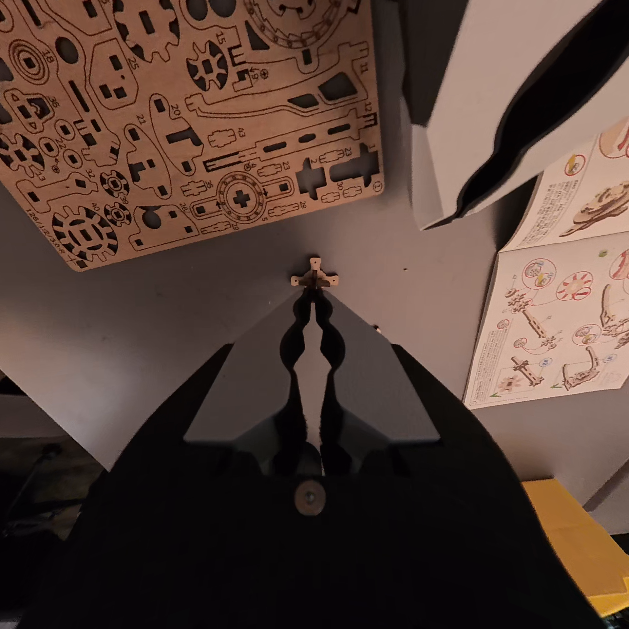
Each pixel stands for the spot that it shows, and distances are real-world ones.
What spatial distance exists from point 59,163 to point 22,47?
1.56 inches

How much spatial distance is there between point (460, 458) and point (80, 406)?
0.898ft

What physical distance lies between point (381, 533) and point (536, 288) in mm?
196

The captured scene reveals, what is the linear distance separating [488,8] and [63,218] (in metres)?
0.183

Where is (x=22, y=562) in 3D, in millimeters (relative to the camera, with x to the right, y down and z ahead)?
(-1289, 1096, 1164)

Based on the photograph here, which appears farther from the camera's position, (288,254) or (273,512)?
(288,254)

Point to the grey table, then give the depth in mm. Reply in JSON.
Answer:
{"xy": [136, 323], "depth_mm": 175}

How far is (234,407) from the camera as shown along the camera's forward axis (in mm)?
72

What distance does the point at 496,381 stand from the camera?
0.226 m

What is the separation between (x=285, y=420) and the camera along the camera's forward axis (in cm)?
7.1

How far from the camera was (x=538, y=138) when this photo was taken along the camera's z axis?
71 mm

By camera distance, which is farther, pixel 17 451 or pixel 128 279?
pixel 17 451

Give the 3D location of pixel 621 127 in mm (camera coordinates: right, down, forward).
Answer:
(134, -82, 116)

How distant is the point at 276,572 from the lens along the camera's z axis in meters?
0.041

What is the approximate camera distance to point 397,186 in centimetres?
13.9

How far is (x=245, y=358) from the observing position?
89 mm

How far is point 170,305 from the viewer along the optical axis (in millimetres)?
169
